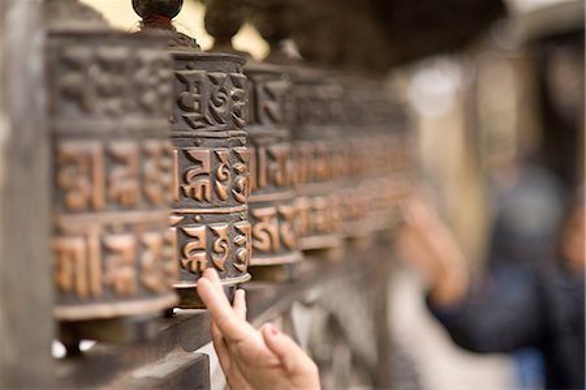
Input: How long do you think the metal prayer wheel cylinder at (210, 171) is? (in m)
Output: 0.23
